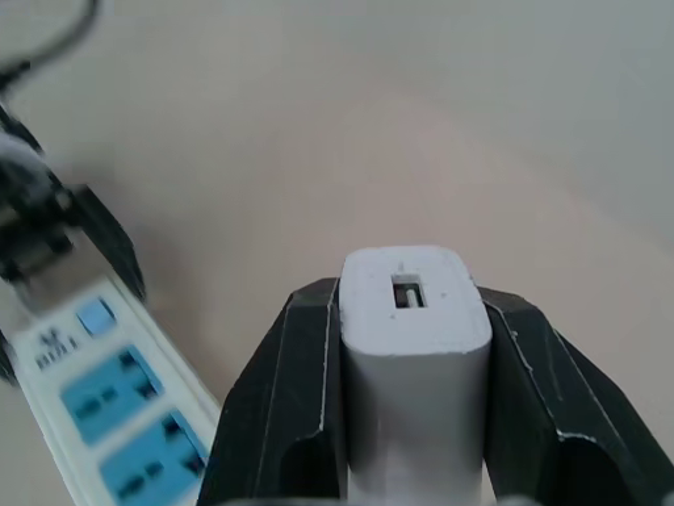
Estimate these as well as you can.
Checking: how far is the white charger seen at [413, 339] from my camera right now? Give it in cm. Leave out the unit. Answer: 7.3
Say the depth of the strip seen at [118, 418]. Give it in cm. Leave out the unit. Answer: 21.8
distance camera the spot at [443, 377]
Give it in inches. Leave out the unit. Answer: 2.8
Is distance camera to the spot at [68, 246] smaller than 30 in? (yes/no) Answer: Yes
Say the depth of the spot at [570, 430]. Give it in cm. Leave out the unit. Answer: 5.9
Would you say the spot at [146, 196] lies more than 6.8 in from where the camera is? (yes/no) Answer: Yes
